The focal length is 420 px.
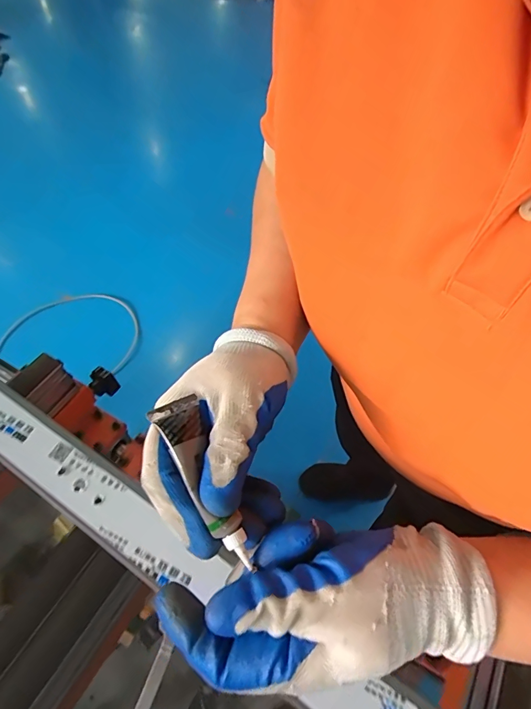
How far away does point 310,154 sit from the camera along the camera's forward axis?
227mm

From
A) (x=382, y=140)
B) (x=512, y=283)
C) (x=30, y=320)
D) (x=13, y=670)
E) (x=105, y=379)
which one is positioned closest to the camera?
(x=512, y=283)

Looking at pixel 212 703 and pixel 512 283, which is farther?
pixel 212 703

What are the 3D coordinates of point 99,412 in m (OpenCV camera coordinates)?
(-0.211, 0.074, 0.536)

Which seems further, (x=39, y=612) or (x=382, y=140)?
(x=39, y=612)

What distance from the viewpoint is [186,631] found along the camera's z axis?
0.693ft

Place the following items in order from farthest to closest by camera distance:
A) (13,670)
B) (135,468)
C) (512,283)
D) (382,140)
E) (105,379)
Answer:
1. (105,379)
2. (135,468)
3. (13,670)
4. (382,140)
5. (512,283)

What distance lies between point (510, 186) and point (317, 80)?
112 millimetres

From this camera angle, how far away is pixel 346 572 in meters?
0.208

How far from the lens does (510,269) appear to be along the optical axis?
17.1 cm

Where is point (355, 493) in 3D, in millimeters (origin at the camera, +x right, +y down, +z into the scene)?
(240, 370, 1122)

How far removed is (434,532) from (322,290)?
0.158m

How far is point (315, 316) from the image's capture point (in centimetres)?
28.0

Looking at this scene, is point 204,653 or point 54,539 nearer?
point 204,653

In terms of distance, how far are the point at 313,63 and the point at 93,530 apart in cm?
34.5

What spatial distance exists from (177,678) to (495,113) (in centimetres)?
78.9

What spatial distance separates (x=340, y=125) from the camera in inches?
8.30

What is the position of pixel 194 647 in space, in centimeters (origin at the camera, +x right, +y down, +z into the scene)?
(-3.5, 14.6, 20.9)

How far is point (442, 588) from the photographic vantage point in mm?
211

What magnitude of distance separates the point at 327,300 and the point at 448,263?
3.25 inches

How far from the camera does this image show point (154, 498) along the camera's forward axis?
0.744 feet

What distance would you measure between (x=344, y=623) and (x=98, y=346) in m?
1.836

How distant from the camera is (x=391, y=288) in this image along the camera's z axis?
0.224 m
